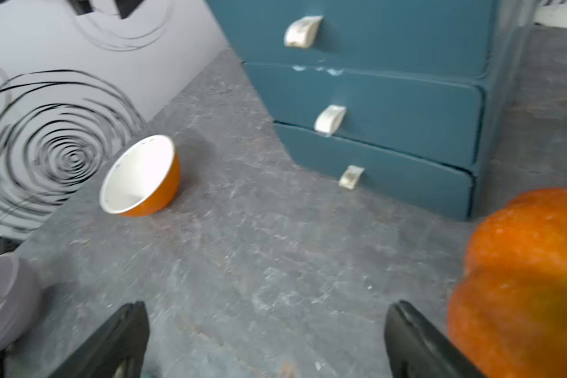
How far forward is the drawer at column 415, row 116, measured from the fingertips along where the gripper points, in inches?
5
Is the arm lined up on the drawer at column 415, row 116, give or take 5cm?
No.
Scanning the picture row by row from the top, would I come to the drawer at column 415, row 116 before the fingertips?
Yes.
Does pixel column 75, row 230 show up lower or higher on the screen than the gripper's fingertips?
Higher.
